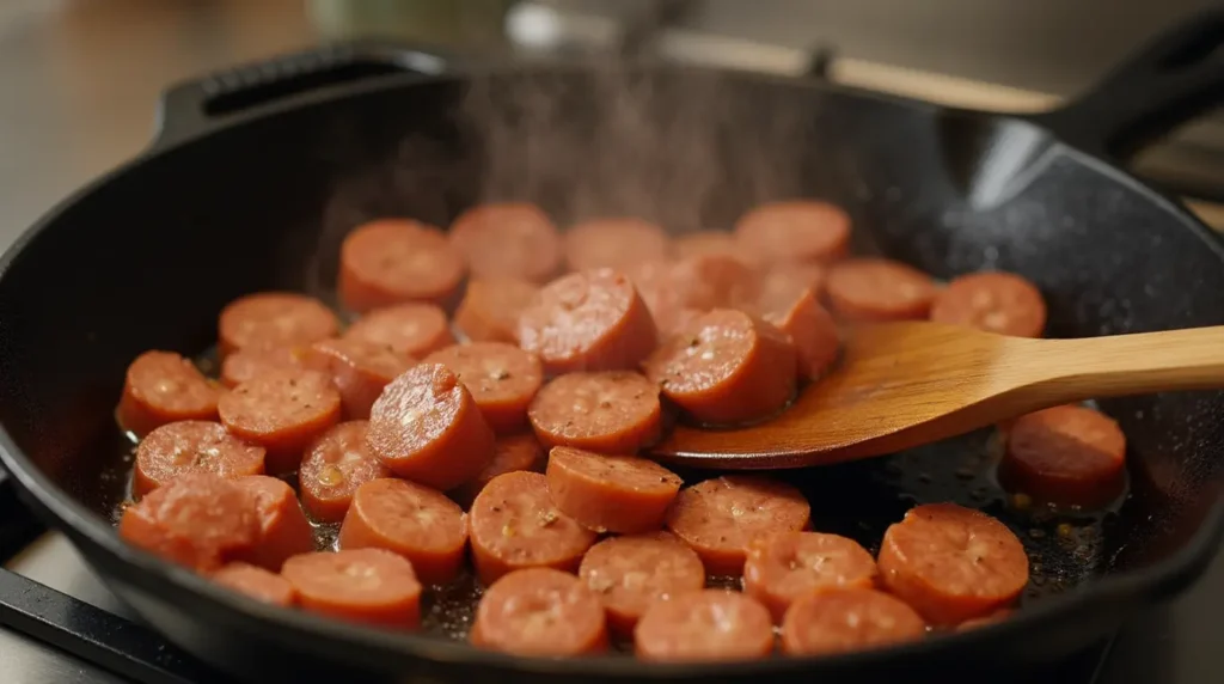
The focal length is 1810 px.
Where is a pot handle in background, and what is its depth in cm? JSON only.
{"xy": [282, 84], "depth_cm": 48.7}
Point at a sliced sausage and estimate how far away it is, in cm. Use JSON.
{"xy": [953, 563], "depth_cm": 37.3}
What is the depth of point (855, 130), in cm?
49.6
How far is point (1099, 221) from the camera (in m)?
0.458
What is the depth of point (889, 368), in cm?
41.4
